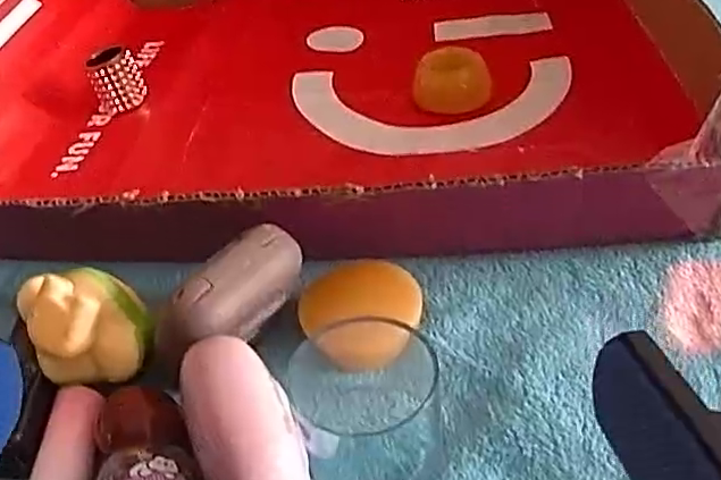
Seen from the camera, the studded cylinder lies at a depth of 351 millimetres.
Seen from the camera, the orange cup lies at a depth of 301 millimetres.
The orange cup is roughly 36 millimetres across.
